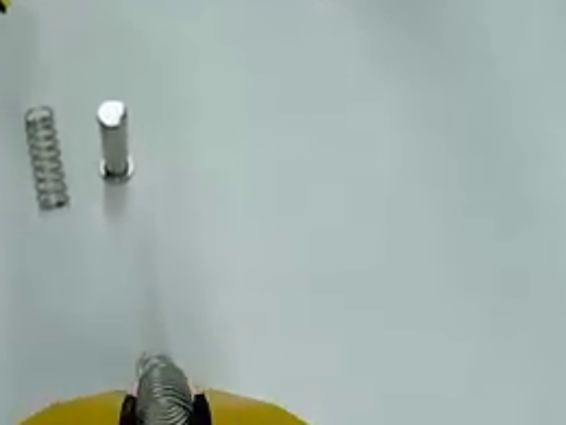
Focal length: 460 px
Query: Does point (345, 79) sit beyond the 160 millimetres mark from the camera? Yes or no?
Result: Yes.
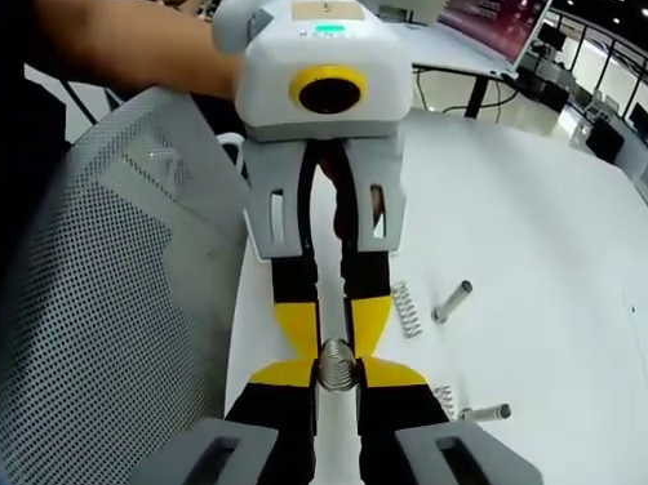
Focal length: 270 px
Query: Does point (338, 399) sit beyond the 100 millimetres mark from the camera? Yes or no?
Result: Yes.
